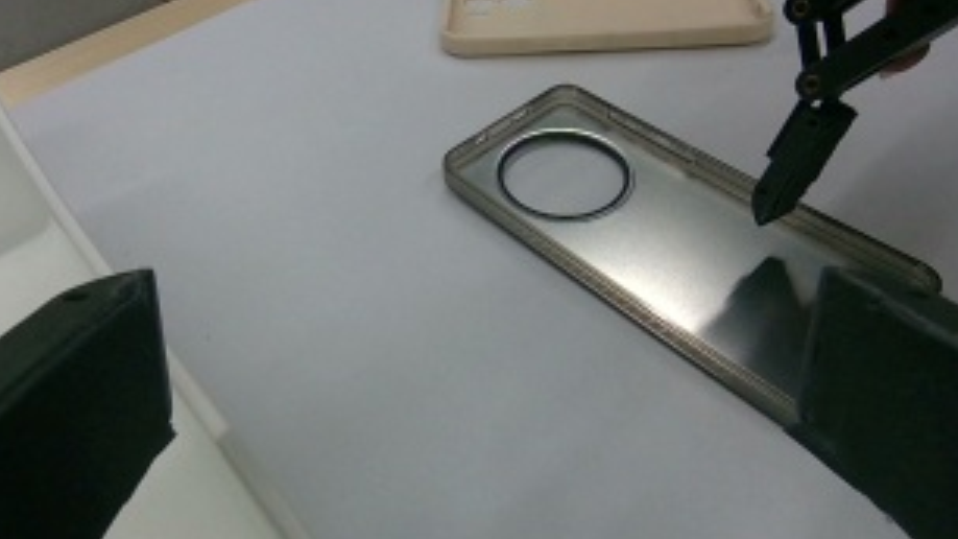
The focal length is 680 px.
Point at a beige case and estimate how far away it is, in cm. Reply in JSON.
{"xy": [680, 4], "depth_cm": 37.5}
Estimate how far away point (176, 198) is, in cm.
30.1
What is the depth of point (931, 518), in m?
0.07
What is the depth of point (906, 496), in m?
0.07
